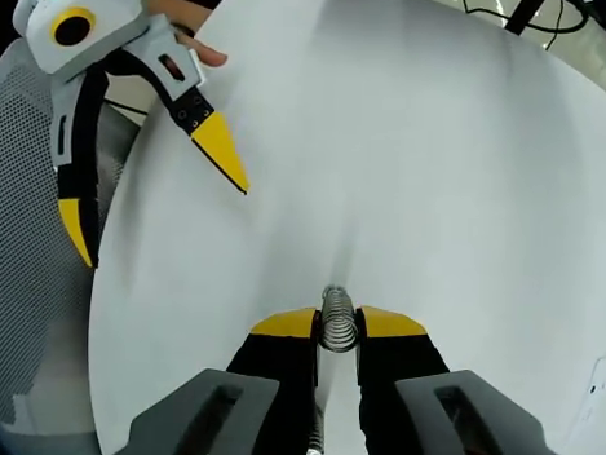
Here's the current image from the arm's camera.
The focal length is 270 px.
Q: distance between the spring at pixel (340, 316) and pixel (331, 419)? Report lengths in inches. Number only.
4.9
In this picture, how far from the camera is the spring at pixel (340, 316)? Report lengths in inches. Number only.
4.5
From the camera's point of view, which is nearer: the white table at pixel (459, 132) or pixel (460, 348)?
pixel (460, 348)
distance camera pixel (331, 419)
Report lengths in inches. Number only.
6.8
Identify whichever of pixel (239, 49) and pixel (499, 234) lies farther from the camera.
pixel (239, 49)
